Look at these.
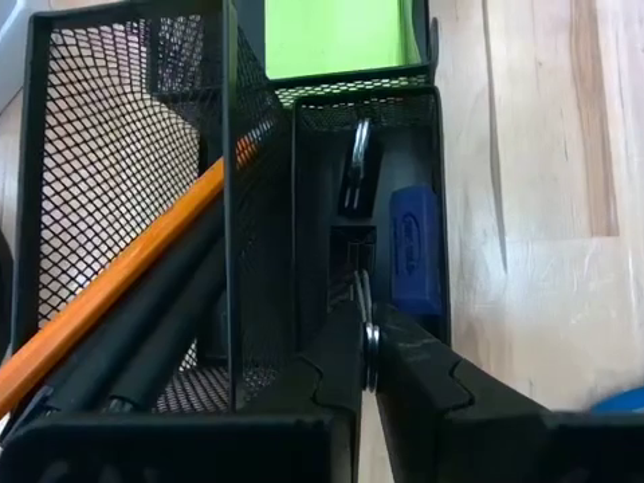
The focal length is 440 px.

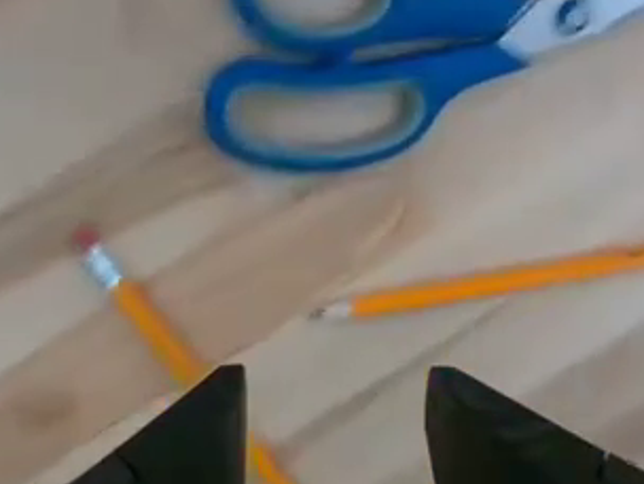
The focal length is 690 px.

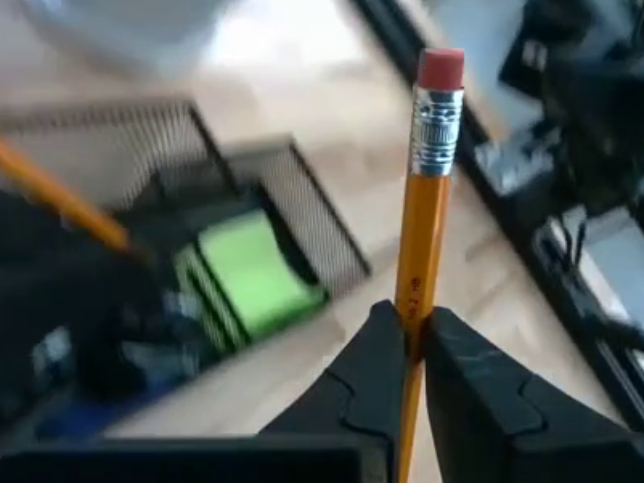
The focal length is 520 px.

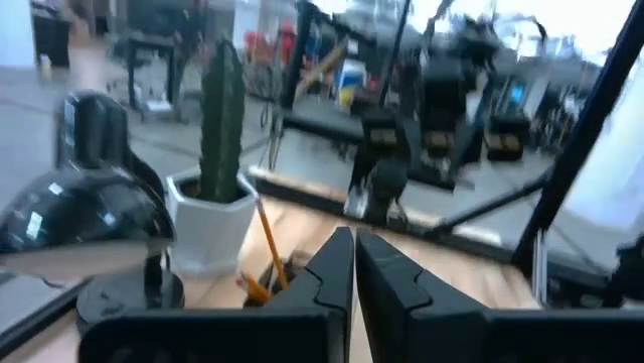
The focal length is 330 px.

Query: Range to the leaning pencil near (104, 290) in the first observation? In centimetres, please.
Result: 9.7
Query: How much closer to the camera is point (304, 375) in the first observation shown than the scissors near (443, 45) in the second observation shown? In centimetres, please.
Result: 10.8
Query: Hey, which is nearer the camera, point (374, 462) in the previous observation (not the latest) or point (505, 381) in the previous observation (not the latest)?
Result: point (374, 462) in the previous observation (not the latest)
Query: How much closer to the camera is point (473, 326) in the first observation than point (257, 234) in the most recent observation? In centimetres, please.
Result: 57.5
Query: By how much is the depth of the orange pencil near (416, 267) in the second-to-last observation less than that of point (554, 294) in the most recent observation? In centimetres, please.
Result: 71.3
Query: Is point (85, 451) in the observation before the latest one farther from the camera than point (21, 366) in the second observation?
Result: No.
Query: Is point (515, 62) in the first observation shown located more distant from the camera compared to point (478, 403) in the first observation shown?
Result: Yes.
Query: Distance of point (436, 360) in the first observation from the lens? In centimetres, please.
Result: 7.3
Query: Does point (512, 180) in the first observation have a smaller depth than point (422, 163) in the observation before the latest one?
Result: No.
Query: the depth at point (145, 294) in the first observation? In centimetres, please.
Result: 9.9
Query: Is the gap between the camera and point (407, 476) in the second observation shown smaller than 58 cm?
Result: Yes.
